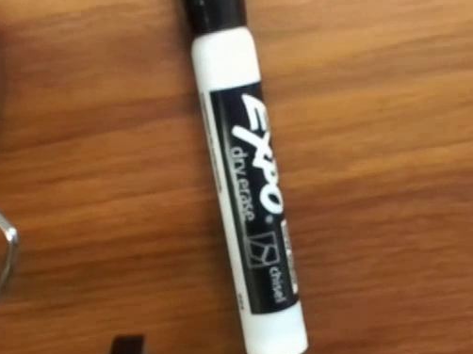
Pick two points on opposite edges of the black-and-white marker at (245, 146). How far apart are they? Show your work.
Real size: about 1.7 cm
Opposite edges: (210, 153), (271, 142)
Size in pixels = sqrt((271 - 210)^2 + (153 - 142)^2) = 62 px
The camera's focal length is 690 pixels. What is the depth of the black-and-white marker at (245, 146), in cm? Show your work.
Distance from the camera = focal length * real size / size in pixels = 690 * 1.7 / 62 = 18.9 cm
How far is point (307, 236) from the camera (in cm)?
21.4
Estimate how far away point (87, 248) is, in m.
0.210
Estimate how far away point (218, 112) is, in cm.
19.0
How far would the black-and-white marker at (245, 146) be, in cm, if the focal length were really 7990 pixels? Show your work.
Distance from the camera = focal length * real size / size in pixels = 7990 * 1.7 / 62 = 219.1 cm
